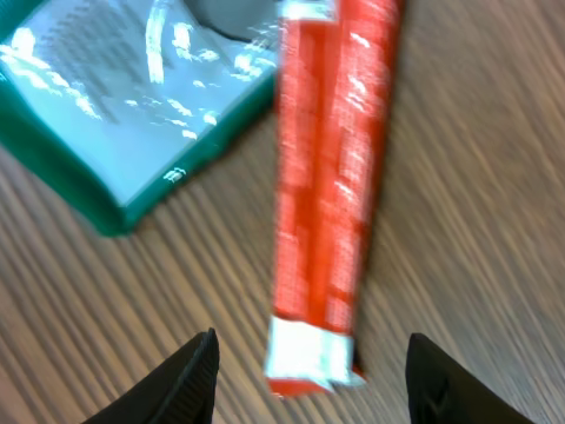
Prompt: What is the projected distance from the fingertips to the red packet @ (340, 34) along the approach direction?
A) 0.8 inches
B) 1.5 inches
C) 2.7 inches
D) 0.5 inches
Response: B)

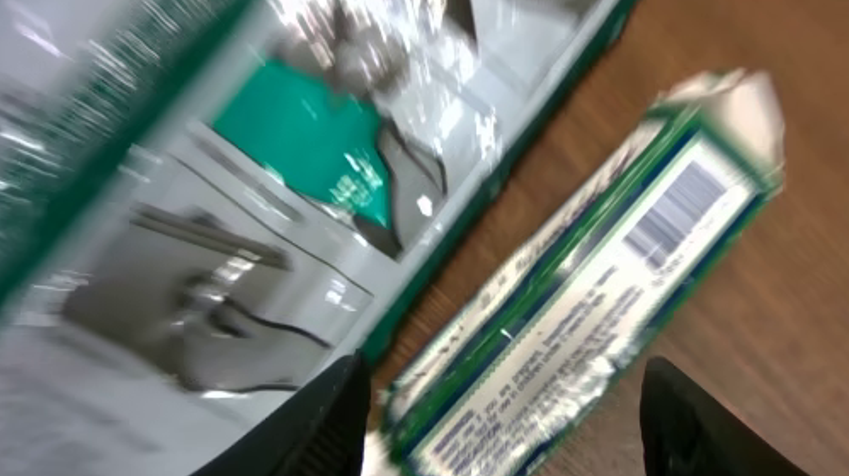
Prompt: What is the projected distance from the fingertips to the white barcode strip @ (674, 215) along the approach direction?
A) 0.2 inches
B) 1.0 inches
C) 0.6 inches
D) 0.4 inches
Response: B)

